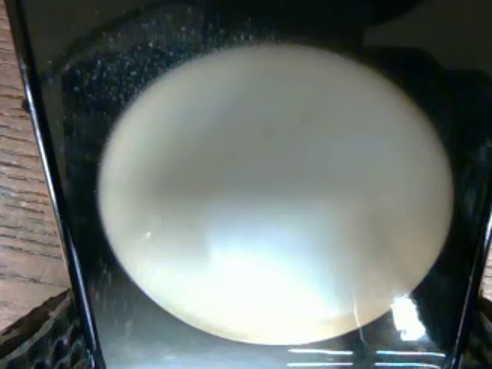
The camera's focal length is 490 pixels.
### Straight-line distance, gripper fingertips to the phone seen at 275,29 in meters? A rough figure will do.
roughly 0.06 m

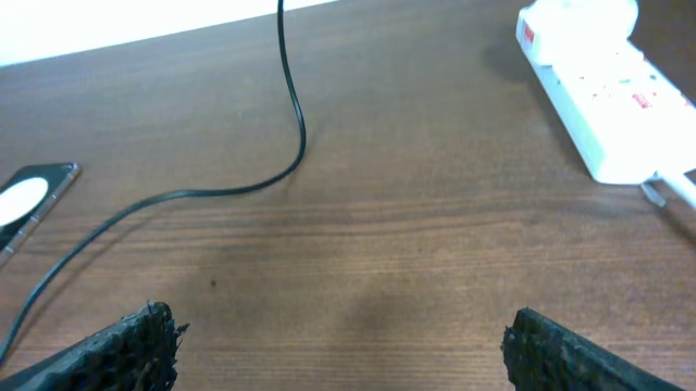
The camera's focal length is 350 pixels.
### Straight-line distance, gripper fingertips to the phone seen at 37,185 in meters? A rough figure will do.
roughly 0.37 m

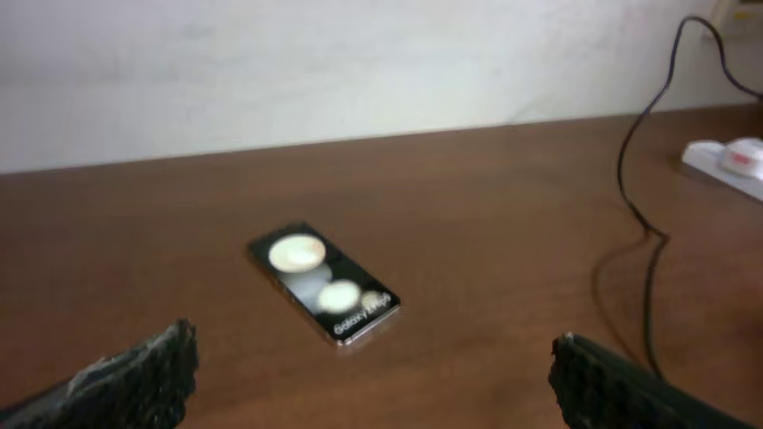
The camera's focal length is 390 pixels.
### Straight-line distance, gripper fingertips to the phone seen at 346,299 in meters? A rough figure will do.
roughly 0.25 m

